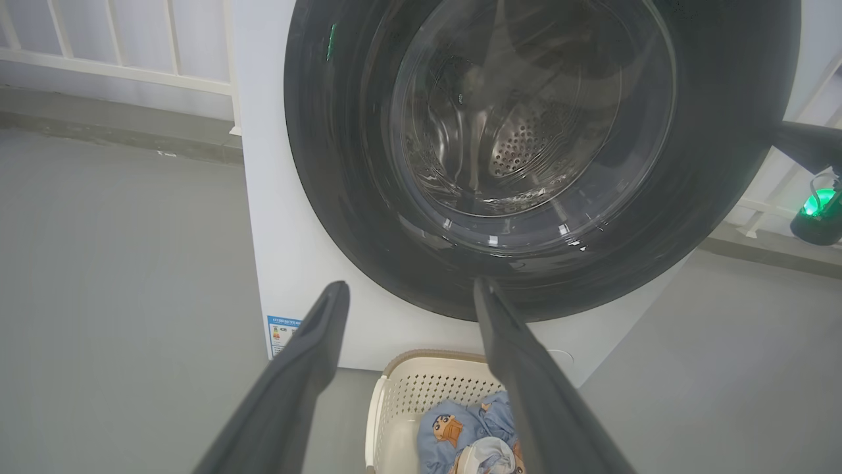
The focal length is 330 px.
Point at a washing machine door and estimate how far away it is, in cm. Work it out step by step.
Pixel: (342, 197)
Edge pixels: (294, 161), (763, 161)
Size in pixels = 763 - 294 = 469 px
True size ≈ 48.2 cm
Depth = focal length * true size / size in pixels = 330 * 48.2 / 469 = 33.9 cm
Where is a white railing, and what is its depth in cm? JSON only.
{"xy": [133, 75], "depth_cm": 110.2}
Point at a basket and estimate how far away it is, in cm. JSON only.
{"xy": [428, 378], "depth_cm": 52.5}
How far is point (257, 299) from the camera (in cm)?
69.3
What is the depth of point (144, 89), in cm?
119.3
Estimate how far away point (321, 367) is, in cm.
8.1
